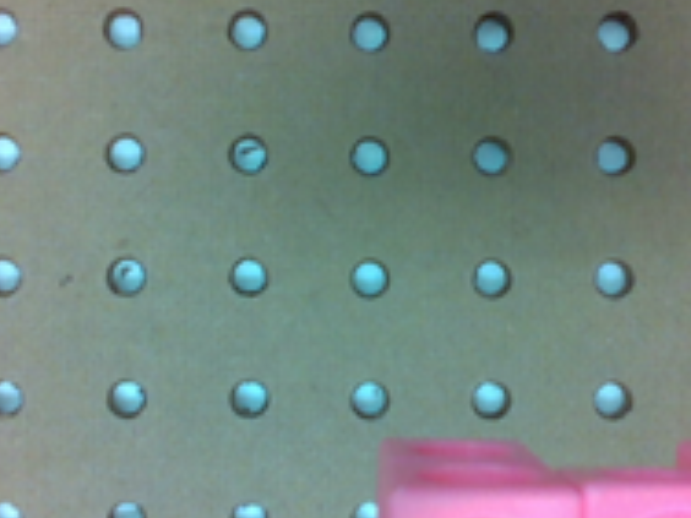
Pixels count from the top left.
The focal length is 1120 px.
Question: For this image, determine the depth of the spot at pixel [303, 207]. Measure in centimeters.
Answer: 23.1

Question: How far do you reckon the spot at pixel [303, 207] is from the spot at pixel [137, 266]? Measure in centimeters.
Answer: 3.6

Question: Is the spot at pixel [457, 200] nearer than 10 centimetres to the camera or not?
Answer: nope

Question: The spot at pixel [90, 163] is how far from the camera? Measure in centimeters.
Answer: 23.0

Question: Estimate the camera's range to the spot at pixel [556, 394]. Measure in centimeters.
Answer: 23.2

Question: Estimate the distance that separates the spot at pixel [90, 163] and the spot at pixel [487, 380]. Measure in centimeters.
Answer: 9.2

